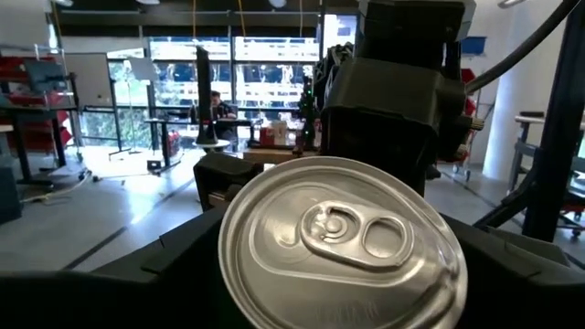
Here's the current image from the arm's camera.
The gap between the jaw tips and the silver-topped soda can is about 39 mm.
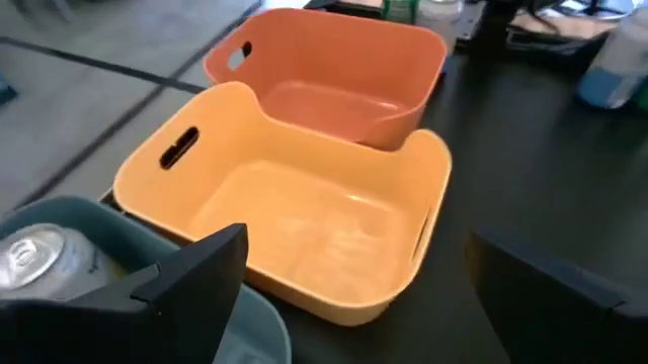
The gap between the jaw tips and the silver-topped soda can at (55, 267) is about 249 mm.
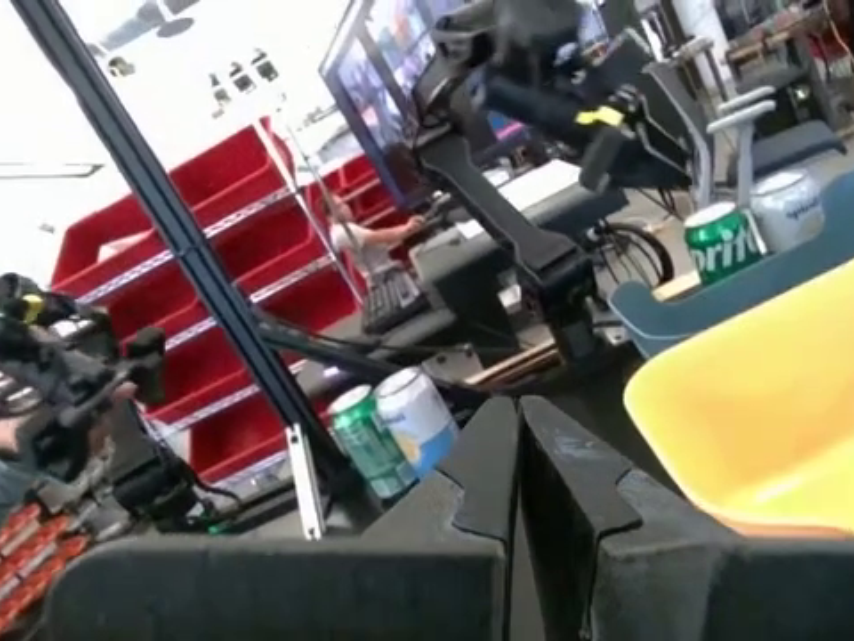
The gap between the jaw tips and the orange plastic bin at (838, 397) is about 365 mm.
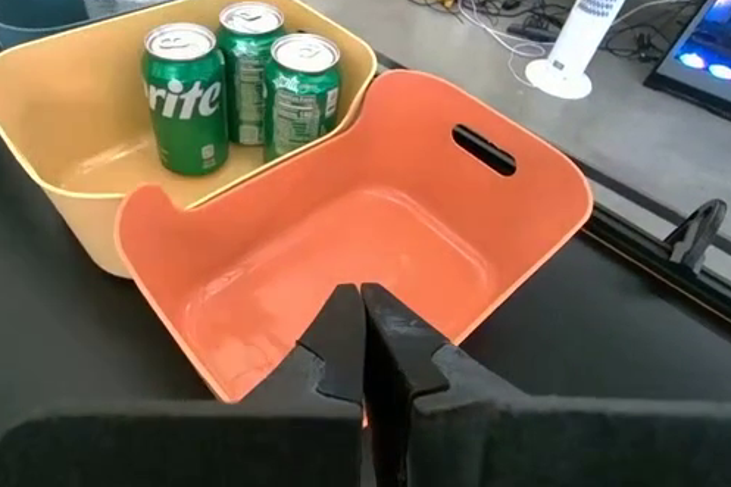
The gap between the jaw tips and the green can at (181, 62) is about 301 mm.
